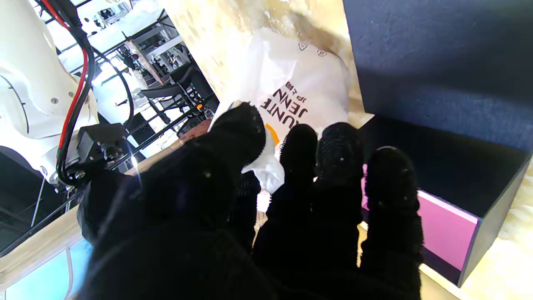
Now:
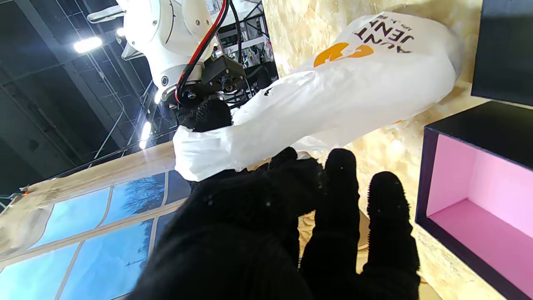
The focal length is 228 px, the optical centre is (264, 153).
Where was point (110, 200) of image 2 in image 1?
[68, 260]
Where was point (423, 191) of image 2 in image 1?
hidden
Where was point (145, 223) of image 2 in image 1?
hidden
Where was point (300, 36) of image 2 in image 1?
[215, 49]
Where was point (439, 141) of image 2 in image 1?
hidden
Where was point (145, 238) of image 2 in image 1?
hidden
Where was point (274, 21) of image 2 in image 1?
[186, 32]
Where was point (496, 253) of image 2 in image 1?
hidden
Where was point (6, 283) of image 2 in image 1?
out of view
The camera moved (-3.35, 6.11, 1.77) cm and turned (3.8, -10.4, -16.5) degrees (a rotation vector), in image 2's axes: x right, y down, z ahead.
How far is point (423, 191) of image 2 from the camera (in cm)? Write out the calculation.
Match in image 1: hidden, so can't triangulate
Depth ≈ 24.2 cm
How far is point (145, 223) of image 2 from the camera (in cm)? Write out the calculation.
Match in image 1: hidden, so can't triangulate
Depth ≈ 69.8 cm
